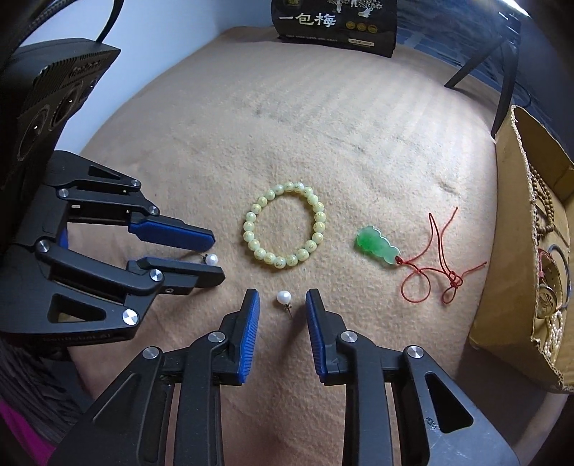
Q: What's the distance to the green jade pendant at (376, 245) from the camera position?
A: 134 mm
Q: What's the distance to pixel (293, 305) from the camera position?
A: 130 mm
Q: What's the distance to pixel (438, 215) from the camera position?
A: 135 mm
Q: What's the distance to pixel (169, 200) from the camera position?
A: 182 mm
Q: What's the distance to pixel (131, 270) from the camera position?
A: 89 mm
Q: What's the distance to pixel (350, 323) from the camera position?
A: 120 mm
